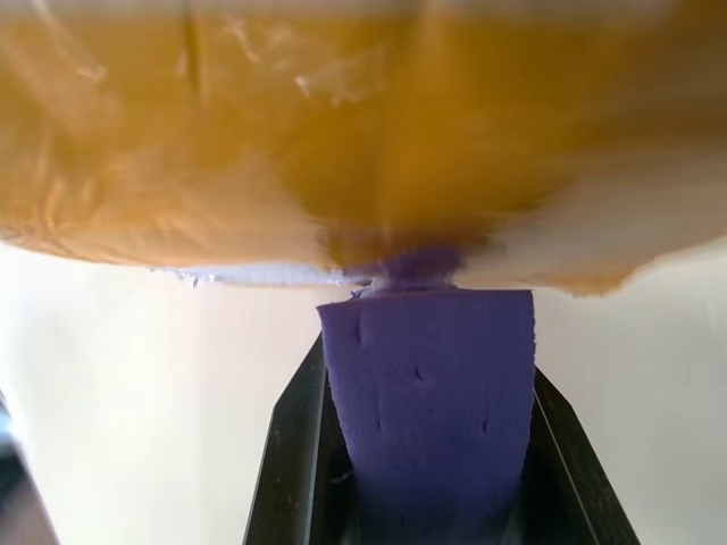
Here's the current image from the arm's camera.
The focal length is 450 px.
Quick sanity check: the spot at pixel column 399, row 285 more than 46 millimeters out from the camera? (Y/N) Y
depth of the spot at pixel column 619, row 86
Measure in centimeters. 5.5 centimeters
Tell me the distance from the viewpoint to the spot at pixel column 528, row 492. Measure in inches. 2.6 inches
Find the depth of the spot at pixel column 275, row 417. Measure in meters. 0.067 meters
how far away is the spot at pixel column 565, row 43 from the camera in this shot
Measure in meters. 0.052 meters
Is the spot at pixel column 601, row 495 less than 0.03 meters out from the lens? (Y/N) N
